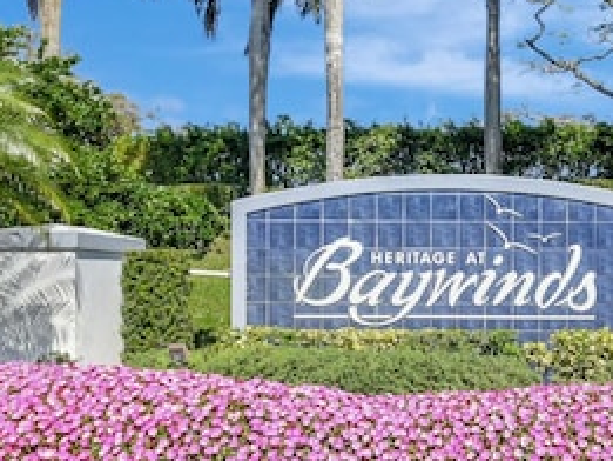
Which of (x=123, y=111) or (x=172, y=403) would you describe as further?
(x=123, y=111)

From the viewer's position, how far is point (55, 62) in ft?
50.6

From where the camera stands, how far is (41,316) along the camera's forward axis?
434 inches

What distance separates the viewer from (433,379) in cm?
893

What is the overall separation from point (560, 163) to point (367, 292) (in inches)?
471

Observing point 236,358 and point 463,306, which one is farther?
point 463,306

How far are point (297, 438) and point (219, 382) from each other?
106 centimetres

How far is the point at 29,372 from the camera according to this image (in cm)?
776

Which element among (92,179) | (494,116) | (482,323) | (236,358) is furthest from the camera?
(494,116)

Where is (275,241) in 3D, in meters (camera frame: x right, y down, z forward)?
(-0.35, 0.14, 12.42)

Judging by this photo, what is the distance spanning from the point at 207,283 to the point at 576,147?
371 inches

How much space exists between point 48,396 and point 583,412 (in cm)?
366

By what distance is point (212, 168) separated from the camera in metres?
24.9

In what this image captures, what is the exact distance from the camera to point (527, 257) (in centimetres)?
1185

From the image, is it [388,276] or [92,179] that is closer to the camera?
[388,276]

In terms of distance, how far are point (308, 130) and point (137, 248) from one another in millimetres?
12353

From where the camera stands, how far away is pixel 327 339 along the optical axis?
11626 mm

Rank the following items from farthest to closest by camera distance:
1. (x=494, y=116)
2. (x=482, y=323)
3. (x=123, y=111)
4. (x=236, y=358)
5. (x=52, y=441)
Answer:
(x=123, y=111)
(x=494, y=116)
(x=482, y=323)
(x=236, y=358)
(x=52, y=441)

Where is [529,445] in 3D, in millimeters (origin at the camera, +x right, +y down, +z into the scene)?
(1360, 1318, 5901)

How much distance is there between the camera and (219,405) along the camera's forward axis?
21.7 ft

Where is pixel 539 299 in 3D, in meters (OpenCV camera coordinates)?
(2.80, 0.83, 11.74)

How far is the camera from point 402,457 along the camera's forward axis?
19.6 feet

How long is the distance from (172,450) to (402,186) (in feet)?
21.4
